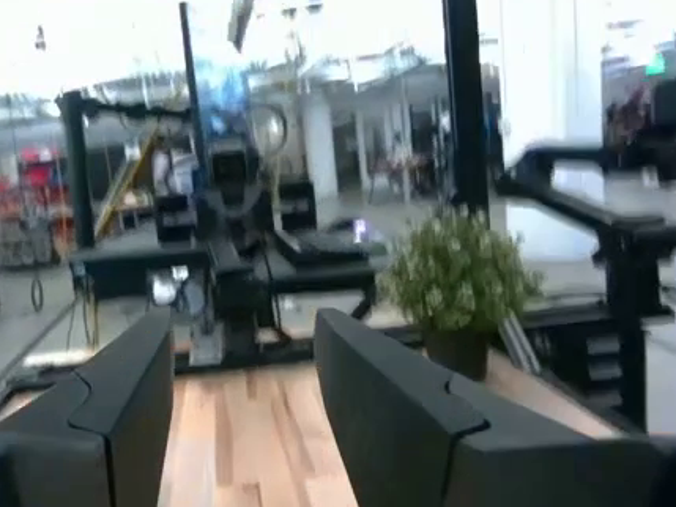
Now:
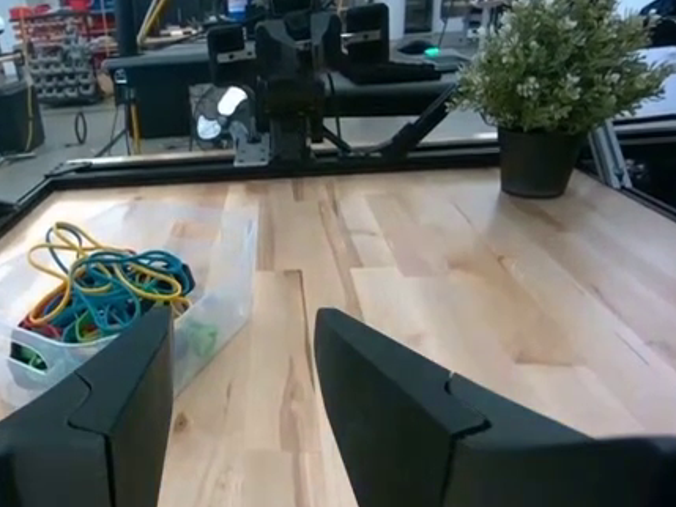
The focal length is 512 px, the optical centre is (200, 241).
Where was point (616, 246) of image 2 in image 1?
hidden
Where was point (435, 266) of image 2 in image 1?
hidden
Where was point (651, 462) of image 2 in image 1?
on the gripper
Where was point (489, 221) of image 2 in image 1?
hidden
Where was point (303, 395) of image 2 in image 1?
out of view
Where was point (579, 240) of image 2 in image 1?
hidden
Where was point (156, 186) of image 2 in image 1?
hidden
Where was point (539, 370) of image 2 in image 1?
out of view
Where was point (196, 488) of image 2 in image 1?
out of view
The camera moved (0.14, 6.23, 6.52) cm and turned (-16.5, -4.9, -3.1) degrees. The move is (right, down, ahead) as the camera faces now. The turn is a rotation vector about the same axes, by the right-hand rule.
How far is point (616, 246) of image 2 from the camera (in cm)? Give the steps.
In image 1: hidden, so can't triangulate
Depth ~ 36.4 cm
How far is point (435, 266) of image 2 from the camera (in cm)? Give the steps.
In image 1: hidden, so can't triangulate
Depth ~ 36.1 cm
